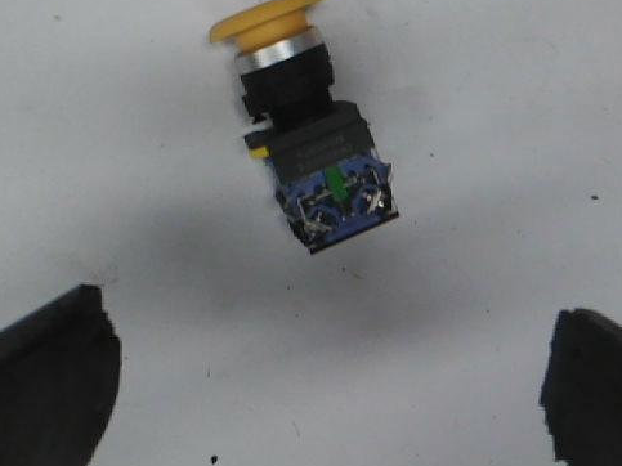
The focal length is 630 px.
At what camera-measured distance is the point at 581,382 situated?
0.303ft

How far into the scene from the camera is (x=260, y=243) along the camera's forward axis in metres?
0.222

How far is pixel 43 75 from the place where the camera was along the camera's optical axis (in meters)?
0.202

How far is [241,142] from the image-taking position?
0.214 meters

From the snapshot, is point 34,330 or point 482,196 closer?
point 34,330

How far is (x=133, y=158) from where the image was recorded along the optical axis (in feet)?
0.690

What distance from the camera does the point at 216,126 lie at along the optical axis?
21.2 cm

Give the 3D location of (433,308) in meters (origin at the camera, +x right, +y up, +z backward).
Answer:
(0.046, -0.028, -0.236)

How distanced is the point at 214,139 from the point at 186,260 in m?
0.042

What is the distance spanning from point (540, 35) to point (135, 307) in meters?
0.172

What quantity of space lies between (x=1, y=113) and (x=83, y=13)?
0.040 metres

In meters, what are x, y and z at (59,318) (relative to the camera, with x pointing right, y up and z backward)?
(-0.033, -0.011, -0.087)

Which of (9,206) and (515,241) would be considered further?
(515,241)

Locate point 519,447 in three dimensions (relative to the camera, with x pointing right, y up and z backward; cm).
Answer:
(8.3, -8.5, -25.2)

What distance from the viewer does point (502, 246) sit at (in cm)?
23.5

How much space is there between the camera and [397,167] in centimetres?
22.4

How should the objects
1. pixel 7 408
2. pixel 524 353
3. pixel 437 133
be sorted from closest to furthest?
pixel 7 408
pixel 437 133
pixel 524 353

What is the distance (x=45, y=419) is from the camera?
0.278 feet

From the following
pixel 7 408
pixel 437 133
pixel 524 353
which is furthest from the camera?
pixel 524 353

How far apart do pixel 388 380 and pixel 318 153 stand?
3.80 inches

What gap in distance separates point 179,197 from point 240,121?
0.107ft

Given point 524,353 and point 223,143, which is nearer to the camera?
point 223,143

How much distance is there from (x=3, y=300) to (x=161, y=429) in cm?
6.9
